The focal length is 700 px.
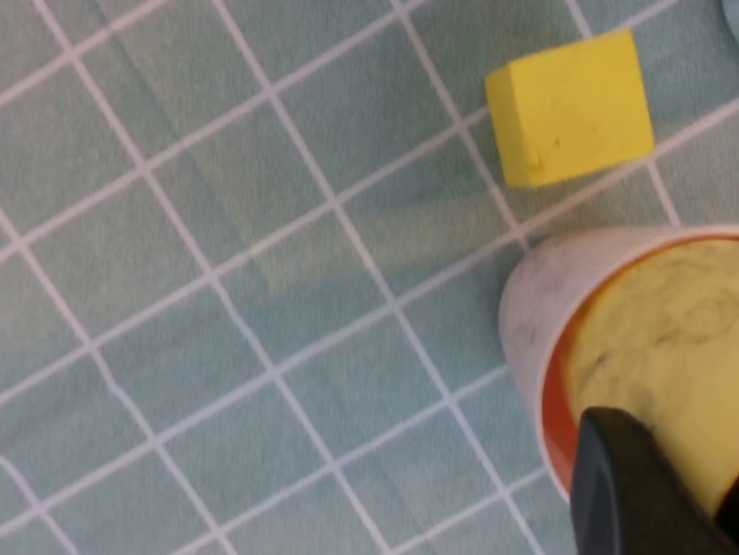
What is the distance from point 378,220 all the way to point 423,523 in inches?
4.33

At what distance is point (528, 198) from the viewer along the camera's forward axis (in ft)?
0.77

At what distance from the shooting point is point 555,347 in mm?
156

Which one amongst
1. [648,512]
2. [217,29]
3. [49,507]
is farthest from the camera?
[49,507]

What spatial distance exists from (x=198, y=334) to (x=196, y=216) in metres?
0.04

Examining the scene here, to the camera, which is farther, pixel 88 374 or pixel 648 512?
pixel 88 374

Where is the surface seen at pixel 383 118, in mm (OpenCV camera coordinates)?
(4, -54, 228)

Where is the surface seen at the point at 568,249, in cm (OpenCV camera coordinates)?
(5.3, -1.0, 18.9)

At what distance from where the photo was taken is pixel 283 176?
23.0 centimetres

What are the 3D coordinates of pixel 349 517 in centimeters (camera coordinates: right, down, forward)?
(-0.8, 8.3, 25.1)

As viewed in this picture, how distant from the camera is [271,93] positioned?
0.740 ft

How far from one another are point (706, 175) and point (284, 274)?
144 millimetres

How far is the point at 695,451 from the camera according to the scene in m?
0.10

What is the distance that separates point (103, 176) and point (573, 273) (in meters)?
0.15

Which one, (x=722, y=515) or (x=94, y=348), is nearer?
(x=722, y=515)

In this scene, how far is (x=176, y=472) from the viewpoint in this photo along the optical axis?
246 millimetres

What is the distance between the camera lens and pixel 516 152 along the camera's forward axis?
0.21 meters

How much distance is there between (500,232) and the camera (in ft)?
0.77

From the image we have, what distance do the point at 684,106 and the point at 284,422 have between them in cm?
17.0

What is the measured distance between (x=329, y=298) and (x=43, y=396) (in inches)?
4.01

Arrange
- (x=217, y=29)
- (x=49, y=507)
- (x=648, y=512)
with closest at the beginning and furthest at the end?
(x=648, y=512) < (x=217, y=29) < (x=49, y=507)

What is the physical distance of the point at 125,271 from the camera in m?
0.23
